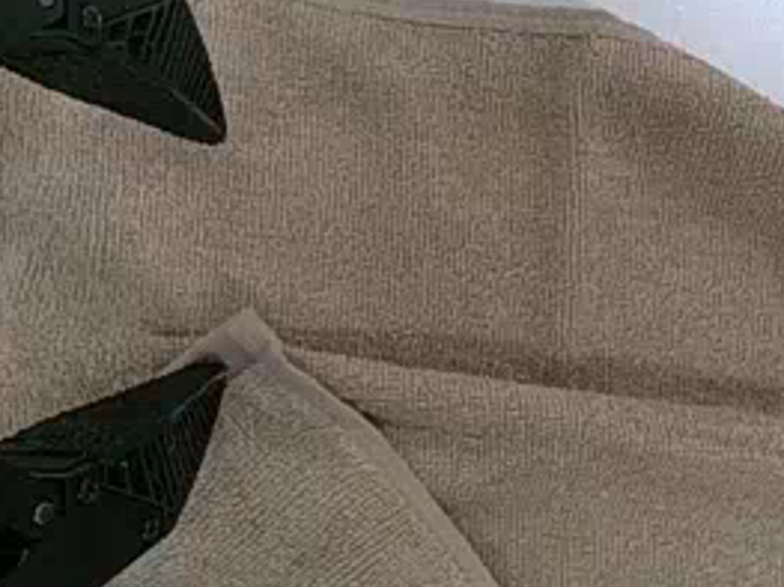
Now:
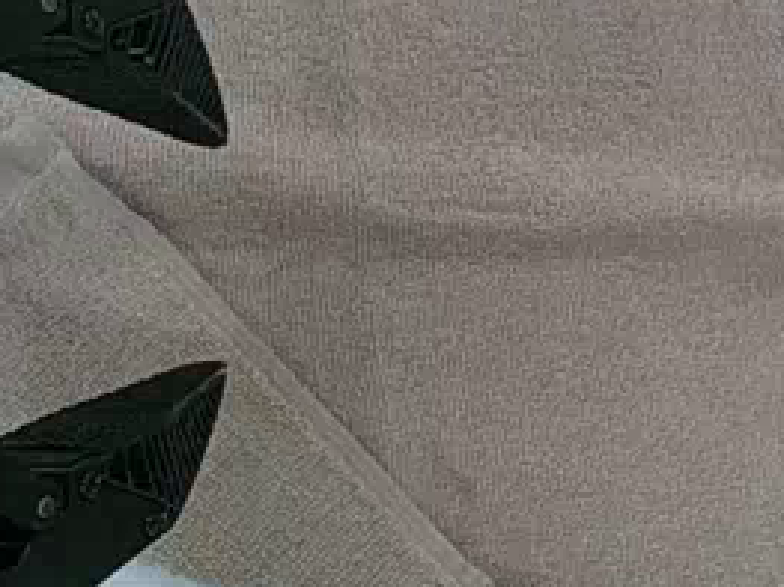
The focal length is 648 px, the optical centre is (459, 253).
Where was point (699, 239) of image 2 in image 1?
out of view
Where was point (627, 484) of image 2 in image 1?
out of view
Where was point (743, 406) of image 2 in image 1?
out of view
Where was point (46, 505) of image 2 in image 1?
on the gripper
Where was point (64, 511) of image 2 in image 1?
on the gripper
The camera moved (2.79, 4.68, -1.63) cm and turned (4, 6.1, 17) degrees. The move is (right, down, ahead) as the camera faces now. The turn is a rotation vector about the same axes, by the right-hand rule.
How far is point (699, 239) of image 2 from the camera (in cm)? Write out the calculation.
Match in image 1: out of view, so can't triangulate
Depth by eye ≈ 25.5 cm
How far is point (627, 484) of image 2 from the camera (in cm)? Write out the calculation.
Match in image 1: out of view, so can't triangulate
Depth by eye ≈ 23.5 cm
